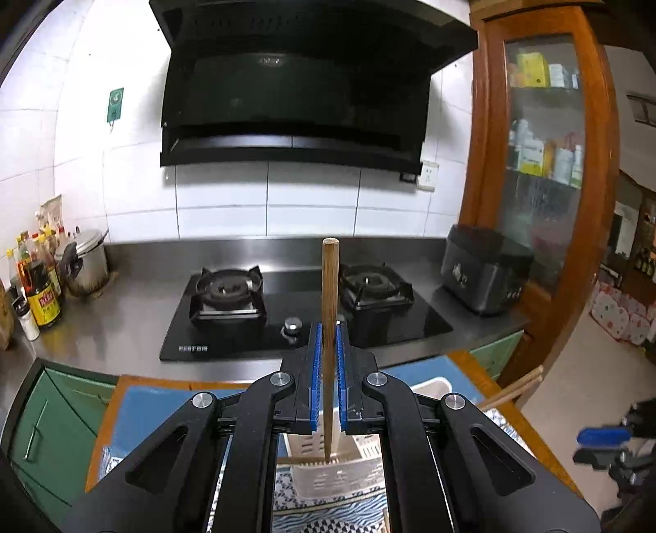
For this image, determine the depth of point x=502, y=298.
approx. 25.8 in
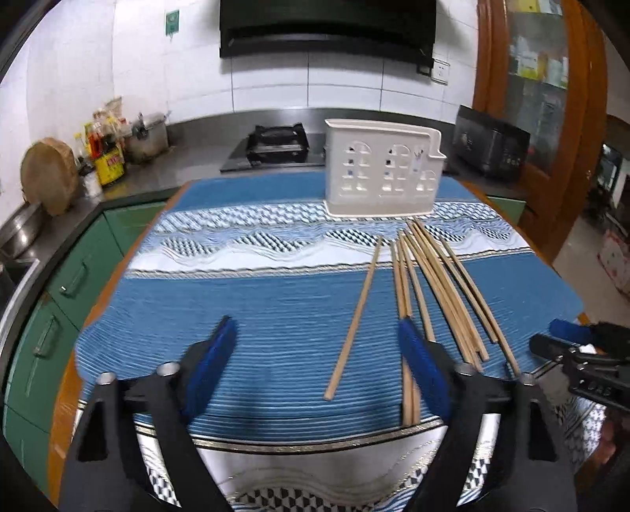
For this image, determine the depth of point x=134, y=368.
approx. 6.6 in
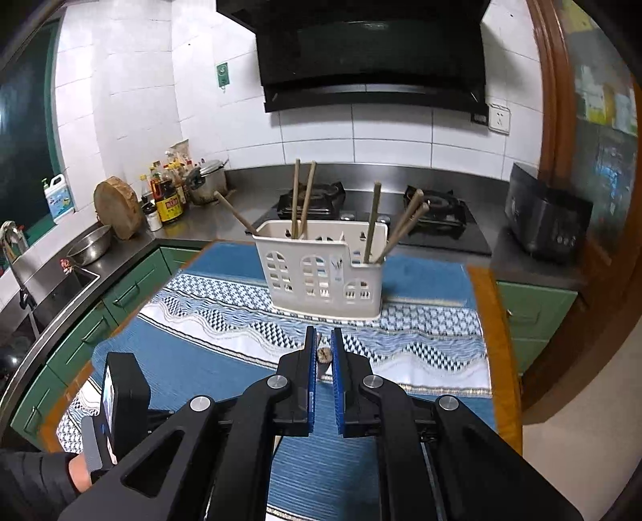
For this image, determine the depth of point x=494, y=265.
approx. 20.6 in
